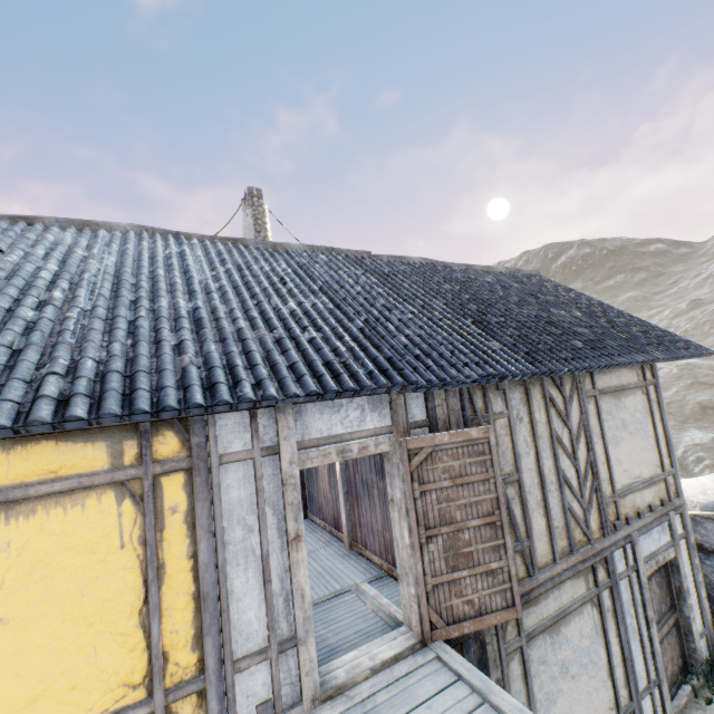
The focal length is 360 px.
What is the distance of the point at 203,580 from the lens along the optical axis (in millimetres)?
3064

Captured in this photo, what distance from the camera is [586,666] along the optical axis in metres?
5.14

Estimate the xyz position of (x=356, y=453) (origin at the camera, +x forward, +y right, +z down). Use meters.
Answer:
(3.93, -0.01, 1.06)

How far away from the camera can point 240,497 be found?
333 centimetres

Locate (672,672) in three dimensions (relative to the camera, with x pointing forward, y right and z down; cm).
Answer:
(621, 548, 548)

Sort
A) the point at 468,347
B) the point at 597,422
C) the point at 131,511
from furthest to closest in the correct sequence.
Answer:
1. the point at 597,422
2. the point at 468,347
3. the point at 131,511

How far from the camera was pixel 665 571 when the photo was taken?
6.67 metres

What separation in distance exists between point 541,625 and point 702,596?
483 cm

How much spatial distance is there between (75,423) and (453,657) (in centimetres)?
407

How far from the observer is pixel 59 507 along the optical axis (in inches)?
107

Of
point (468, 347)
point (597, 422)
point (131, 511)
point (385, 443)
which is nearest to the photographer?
point (131, 511)

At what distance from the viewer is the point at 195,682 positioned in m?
2.93

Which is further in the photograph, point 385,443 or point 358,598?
point 358,598

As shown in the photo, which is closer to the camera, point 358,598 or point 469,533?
point 469,533

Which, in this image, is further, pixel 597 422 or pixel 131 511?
pixel 597 422

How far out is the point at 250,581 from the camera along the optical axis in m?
3.26

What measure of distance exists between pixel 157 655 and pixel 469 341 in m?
4.56

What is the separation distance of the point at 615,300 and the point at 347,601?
293 ft

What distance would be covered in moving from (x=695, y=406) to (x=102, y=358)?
43.4 meters

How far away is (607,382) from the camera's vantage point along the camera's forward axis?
21.4ft

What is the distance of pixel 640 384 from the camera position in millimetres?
6996

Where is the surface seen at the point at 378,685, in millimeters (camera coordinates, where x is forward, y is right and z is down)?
(3414, 208, 3142)

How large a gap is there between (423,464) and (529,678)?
3249mm
